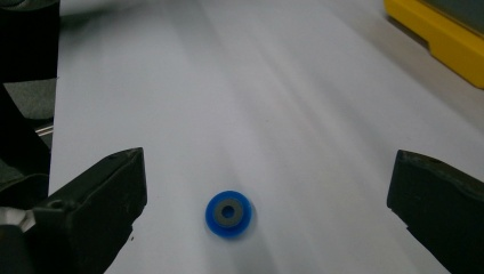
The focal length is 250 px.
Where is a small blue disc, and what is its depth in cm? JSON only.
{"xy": [228, 208], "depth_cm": 16.0}
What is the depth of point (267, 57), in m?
0.246
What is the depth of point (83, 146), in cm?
20.3
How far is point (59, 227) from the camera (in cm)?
5.5
